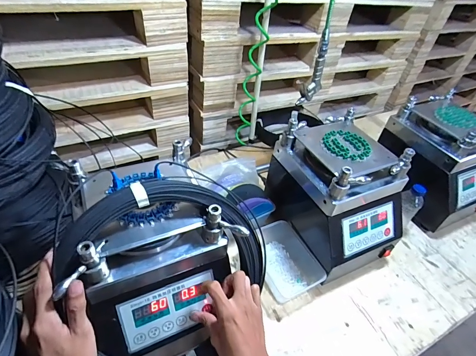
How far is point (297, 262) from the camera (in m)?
0.647
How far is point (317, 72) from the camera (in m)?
0.701
